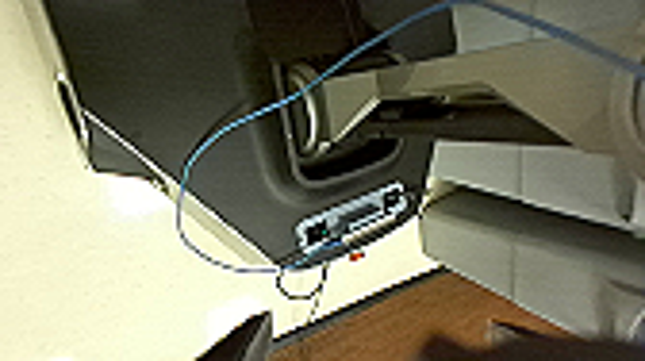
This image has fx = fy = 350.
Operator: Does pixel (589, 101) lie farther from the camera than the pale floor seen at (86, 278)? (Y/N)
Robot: N
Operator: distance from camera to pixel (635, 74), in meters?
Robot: 0.177m
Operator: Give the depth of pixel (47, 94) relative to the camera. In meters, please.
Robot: 0.593m
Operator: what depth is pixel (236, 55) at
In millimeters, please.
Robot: 446mm
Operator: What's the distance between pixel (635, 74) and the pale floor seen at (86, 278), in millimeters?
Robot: 846mm
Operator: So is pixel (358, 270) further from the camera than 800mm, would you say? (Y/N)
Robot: Y
